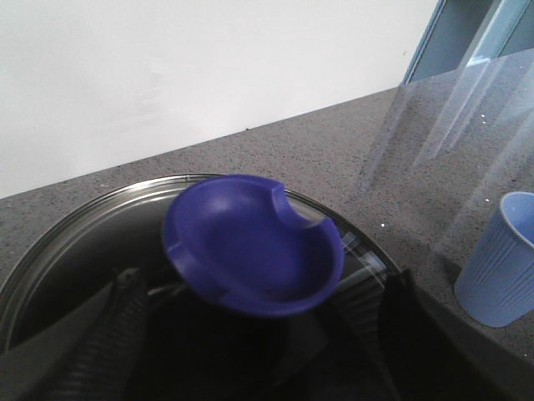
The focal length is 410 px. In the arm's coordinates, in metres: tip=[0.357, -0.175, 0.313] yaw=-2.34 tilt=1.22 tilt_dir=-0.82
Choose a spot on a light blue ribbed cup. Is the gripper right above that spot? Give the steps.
Light blue ribbed cup: at (494, 287)
Spot straight below the gripper: (264, 305)
Gap right in the image ≈ 0.219 m
Gap up in the image ≈ 0.139 m
Image right, in the arm's axes = (cos(yaw), sin(yaw)) = (cos(-2.34), sin(-2.34)) = (-0.696, -0.718)
Image up, in the arm's axes = (-sin(yaw), cos(yaw)) = (0.718, -0.696)
Move = gap right × image right + gap up × image up = 0.219 × (-0.696, -0.718) + 0.139 × (0.718, -0.696) = (-0.053, -0.254) m
Goal = tip + move = (0.357, -0.175) + (-0.053, -0.254) = (0.304, -0.429) m
Distance to move = √((-0.053)² + (-0.254)²) = 0.259 m
Lined up (within 0.02 m)? 0.259 ≥ 0.02, so no
